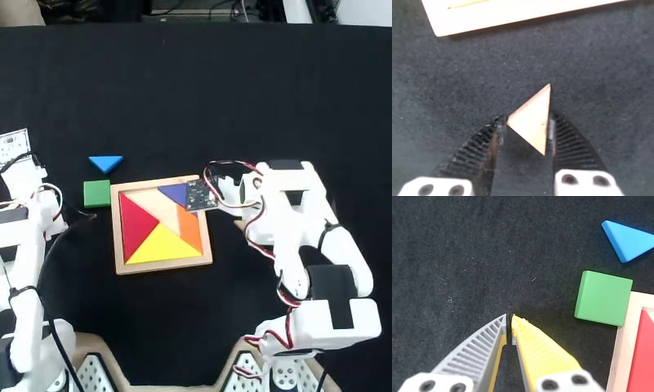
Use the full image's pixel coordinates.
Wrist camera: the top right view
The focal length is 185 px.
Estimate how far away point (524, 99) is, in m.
0.109
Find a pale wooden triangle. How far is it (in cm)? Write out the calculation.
Position in the image: (533, 118)
Edges: (509, 116), (547, 119)
Span in pixels = sqrt((547 - 509)^2 + (119 - 116)^2) = 38 px
True span: about 2.4 cm
Distance = focal length * true span / span in pixels = 185 * 2.4 / 38 = 11.7 cm
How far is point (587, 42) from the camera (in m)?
0.092
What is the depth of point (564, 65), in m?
0.098
